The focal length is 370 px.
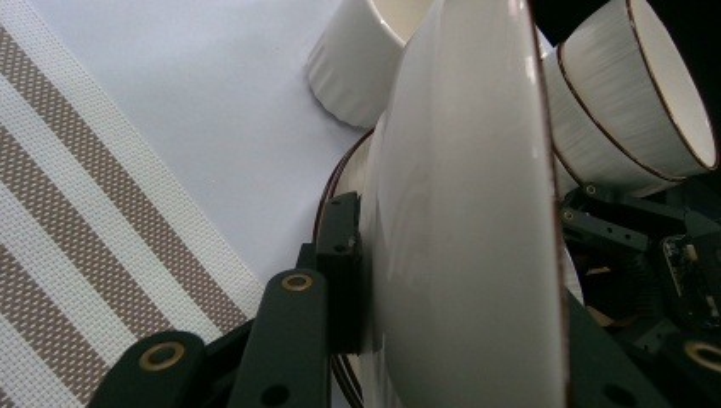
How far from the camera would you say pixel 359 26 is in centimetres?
17.3

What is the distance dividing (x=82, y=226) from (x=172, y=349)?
101 mm

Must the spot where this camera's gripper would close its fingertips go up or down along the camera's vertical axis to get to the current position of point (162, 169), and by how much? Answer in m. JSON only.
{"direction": "up", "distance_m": 0.023}

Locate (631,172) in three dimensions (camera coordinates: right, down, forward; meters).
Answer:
(0.153, -0.018, 0.207)

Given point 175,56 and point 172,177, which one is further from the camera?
point 175,56

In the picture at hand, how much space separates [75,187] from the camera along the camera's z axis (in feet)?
0.46

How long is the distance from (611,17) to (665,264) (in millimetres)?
136

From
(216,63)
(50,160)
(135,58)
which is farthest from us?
(216,63)

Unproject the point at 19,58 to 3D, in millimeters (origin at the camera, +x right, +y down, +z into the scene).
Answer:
(-134, -57, 144)

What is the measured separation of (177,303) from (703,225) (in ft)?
0.89

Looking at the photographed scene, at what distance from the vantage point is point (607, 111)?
0.642ft

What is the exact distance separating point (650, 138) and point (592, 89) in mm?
39

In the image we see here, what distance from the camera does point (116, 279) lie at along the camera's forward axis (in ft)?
0.45

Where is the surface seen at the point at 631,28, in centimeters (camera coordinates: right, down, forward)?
(13.8, -9.0, 18.7)

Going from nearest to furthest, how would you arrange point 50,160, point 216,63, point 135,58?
point 50,160, point 135,58, point 216,63

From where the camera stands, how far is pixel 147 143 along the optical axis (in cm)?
15.9

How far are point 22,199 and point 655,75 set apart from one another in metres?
0.28

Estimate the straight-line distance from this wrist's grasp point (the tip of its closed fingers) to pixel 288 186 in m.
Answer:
0.09

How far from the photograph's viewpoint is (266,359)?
0.06 m

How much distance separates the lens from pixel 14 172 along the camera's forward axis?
0.13 m

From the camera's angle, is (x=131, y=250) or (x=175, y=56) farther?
(x=175, y=56)

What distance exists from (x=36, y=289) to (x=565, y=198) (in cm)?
26.0

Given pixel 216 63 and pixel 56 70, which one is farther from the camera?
pixel 216 63

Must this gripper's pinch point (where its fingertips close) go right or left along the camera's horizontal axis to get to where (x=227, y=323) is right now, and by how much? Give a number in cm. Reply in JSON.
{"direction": "left", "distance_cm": 6.4}

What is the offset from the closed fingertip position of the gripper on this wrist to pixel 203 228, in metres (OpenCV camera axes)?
(-0.078, 0.003, 0.046)

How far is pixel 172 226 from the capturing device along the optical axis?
15.3 cm

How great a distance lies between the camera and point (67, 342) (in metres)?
0.12
